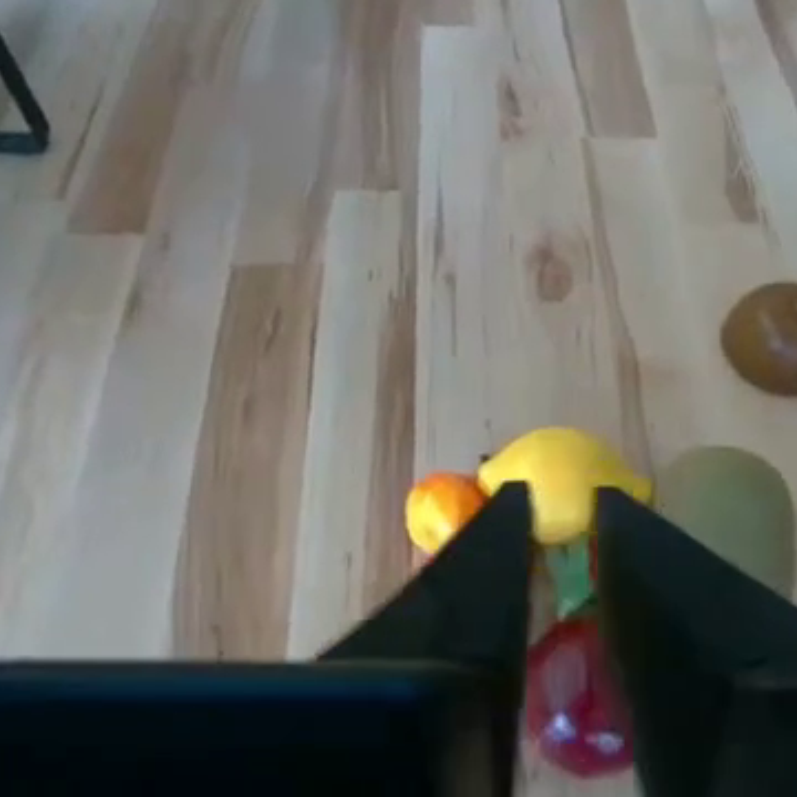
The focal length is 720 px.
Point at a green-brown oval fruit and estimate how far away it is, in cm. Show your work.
Position in the image: (720, 488)
Opposite edges: (672, 463), (794, 541)
Size in the image = √((794 - 672)² + (541 - 463)²) = 145 px
True size ≈ 4.7 cm
Distance = focal length × true size / size in the image = 720 × 4.7 / 145 = 23.3 cm
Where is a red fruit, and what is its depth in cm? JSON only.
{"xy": [576, 720], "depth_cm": 20.9}
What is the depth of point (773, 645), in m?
0.061
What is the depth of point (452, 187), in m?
0.372
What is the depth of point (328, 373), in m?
0.310
